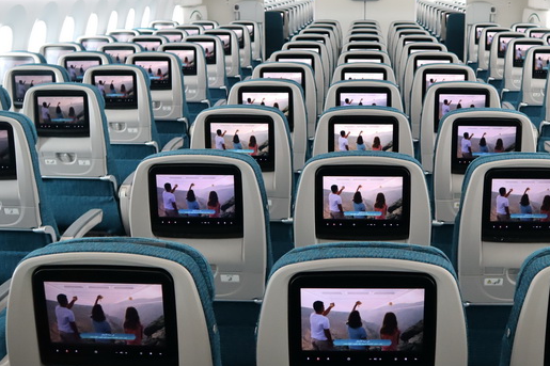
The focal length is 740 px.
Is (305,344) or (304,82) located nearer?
(305,344)

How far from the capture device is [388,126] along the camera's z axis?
194 inches

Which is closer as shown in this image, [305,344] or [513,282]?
[305,344]

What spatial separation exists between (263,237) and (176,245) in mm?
1500

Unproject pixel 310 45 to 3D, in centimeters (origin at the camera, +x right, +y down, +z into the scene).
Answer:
(55, -213, 1127)

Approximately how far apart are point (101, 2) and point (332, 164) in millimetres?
17844

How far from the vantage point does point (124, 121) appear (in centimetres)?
744

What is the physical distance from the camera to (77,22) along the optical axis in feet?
60.3

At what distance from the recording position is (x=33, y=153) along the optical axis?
15.3ft

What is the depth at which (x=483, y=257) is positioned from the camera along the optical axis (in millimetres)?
3607

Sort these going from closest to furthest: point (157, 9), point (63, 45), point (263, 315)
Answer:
point (263, 315), point (63, 45), point (157, 9)

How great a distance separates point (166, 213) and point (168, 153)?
340mm

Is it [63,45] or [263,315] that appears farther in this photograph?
[63,45]

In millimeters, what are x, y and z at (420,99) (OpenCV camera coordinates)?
(1644, -942, 8198)

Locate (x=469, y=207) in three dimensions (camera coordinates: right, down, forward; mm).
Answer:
(930, 119, 3473)

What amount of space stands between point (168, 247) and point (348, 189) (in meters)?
1.54

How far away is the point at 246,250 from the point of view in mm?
3734

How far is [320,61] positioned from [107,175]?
184 inches

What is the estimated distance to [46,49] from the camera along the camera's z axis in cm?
1157

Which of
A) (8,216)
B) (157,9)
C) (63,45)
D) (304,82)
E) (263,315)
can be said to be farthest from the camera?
(157,9)

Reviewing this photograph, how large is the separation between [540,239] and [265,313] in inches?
75.3

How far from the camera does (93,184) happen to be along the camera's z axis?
238 inches

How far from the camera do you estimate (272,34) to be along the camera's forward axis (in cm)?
2143
